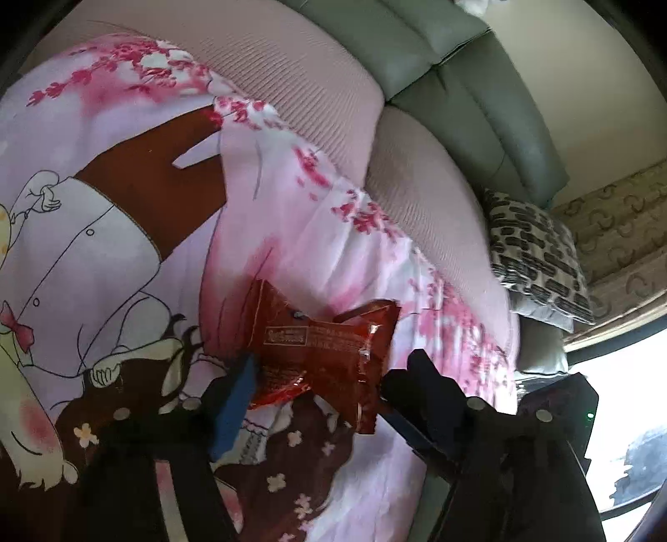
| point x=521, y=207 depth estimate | 22.6 inches. |
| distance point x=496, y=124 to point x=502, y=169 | 6.7 inches. |
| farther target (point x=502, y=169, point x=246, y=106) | Point x=502, y=169. |
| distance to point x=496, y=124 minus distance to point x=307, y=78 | 13.7 inches. |
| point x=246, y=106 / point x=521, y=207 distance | 29.5 inches. |
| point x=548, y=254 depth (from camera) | 19.5 inches. |
